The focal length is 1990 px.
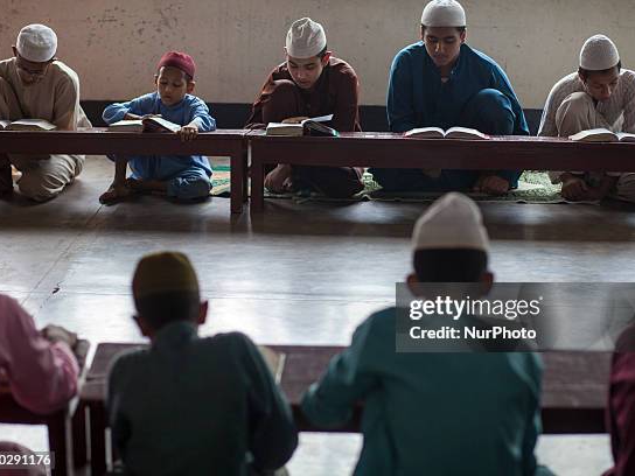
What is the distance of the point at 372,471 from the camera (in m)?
3.89

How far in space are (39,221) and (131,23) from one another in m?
5.89

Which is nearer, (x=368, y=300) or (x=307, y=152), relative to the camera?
(x=368, y=300)

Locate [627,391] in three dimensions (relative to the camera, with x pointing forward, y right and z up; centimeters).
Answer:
(399, 62, -31)

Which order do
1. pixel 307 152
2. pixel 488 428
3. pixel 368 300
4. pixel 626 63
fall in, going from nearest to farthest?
pixel 488 428 → pixel 368 300 → pixel 307 152 → pixel 626 63

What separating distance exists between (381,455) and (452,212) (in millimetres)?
492

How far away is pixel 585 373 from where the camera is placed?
450cm

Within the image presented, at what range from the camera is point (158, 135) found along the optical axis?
1059 centimetres

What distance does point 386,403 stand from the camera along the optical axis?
387cm

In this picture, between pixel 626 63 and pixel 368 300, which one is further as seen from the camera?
pixel 626 63

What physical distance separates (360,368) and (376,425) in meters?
0.13

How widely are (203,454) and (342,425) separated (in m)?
0.50

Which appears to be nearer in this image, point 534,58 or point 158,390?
point 158,390

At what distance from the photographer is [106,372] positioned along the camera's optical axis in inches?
173

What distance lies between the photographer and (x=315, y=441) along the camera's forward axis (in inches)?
223

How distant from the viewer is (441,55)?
11.4 m

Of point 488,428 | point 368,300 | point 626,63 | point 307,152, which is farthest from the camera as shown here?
point 626,63

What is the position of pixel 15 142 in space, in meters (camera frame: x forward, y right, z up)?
(10.71, -1.62, 0.51)

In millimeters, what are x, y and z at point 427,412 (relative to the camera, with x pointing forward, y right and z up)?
(3780, 210, -332)

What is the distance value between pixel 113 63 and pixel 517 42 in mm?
3279

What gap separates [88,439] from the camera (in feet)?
15.8

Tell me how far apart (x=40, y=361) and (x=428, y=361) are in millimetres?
841

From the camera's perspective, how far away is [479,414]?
3765 millimetres
